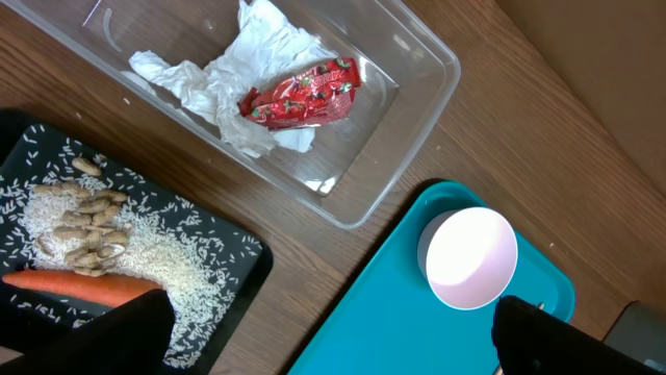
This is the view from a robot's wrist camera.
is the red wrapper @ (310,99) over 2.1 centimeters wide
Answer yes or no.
Yes.
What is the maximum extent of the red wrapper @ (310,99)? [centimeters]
Approximately 11.1 centimeters.
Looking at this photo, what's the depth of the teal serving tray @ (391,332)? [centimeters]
Approximately 42.5 centimeters.
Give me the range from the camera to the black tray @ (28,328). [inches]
Approximately 12.7 inches.
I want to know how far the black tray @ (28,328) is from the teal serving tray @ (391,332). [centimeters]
Approximately 38.3 centimeters.
